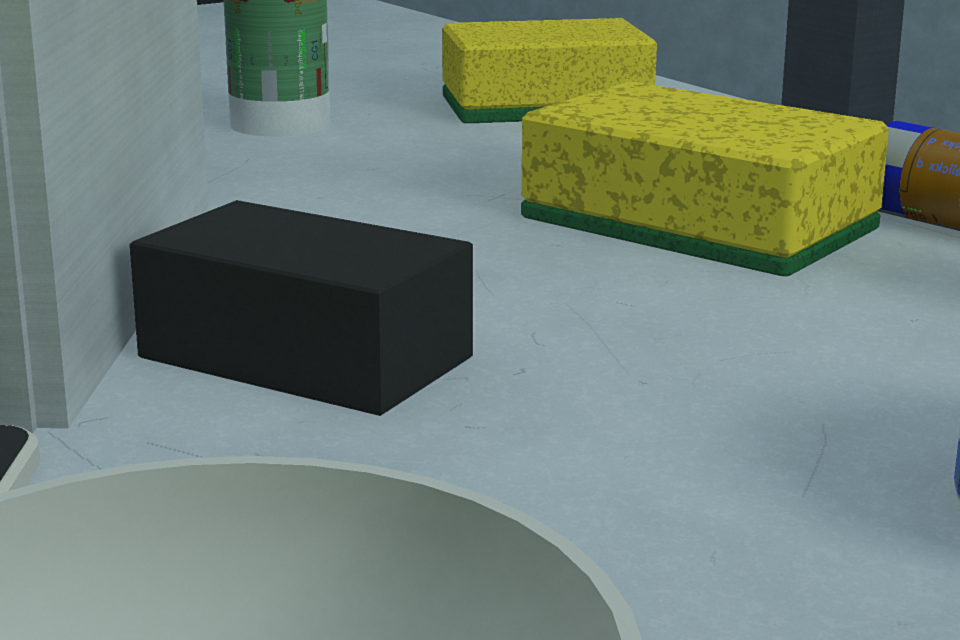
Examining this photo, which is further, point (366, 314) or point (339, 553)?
point (366, 314)

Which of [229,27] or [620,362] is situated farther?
[229,27]

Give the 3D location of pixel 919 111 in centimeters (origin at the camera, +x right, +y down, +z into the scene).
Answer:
(95.5, -45.3, 353.0)

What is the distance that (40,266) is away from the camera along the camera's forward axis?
392 mm

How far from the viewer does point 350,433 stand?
0.40m

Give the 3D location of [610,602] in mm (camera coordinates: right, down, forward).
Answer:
(20, 43, 248)

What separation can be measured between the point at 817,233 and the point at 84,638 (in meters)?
0.31

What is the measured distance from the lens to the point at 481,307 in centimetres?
49.0

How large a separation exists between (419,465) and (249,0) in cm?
33.4

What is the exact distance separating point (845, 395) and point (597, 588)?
0.19 metres

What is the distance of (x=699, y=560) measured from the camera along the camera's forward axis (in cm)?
34.5

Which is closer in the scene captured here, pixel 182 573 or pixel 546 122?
pixel 182 573

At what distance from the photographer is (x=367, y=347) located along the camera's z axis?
40.8cm

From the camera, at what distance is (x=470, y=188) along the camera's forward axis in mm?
612

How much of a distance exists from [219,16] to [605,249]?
47.8 cm

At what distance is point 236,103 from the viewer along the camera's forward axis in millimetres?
688

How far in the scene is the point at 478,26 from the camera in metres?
0.74
